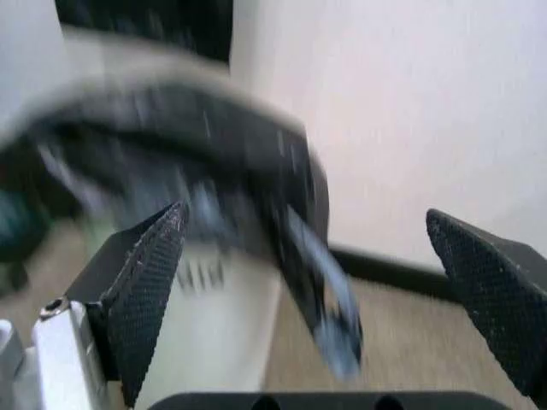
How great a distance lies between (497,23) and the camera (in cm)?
40.2

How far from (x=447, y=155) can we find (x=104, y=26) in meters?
0.607

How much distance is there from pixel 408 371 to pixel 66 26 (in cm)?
71.8

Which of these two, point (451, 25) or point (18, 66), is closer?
point (451, 25)

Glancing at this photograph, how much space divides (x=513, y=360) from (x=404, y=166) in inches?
18.17

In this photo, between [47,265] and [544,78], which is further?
[47,265]

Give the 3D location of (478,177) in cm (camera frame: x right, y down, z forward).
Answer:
(36.4, -3.9, 47.8)

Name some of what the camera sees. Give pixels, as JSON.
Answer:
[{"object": "bag", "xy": [197, 145]}]

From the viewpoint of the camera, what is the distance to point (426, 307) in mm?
564

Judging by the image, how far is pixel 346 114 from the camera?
486 millimetres

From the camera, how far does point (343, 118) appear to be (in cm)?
48.9

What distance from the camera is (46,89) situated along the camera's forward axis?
0.580m

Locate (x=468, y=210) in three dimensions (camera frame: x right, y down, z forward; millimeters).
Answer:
(363, 5, 499)

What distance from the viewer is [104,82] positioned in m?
0.548

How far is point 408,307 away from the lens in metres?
0.560

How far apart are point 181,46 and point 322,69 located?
0.241 meters

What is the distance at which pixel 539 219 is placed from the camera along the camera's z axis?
480 millimetres
